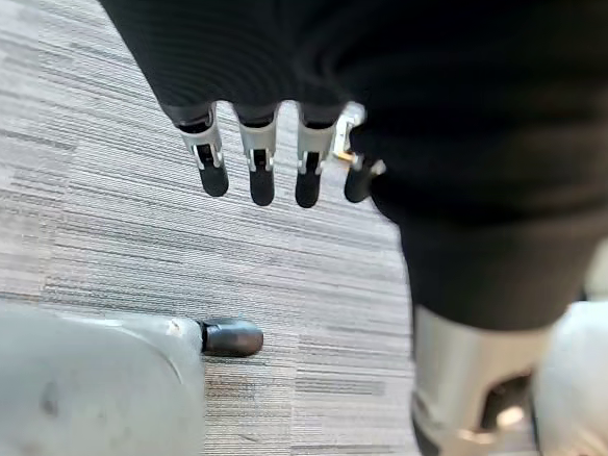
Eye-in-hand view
Along the viewing direction, how far away is the surface at (58,120)? Give it in centimetres. 57.2 cm
Quick sanity check: the surface at (259,257) more than 40 cm out from the camera? Yep
Is the surface at (508,173) or is the surface at (335,277) the farther one from the camera? The surface at (335,277)
Any idea how far the surface at (366,64) is from the surface at (508,173)? Give it in centimetres. 2.8 cm
camera to the surface at (317,108) distance pls
Give it in centimetres. 10.9 cm
How far from the camera would you say the surface at (430,384) is? Give it in centimetres. 6.2 cm
Taking 2.5 cm as the threshold, is the surface at (366,64) beyond it from the camera? Yep
Length of the straight line joining the surface at (430,384) and the surface at (58,120)? Give it in centimetres. 70.1 cm
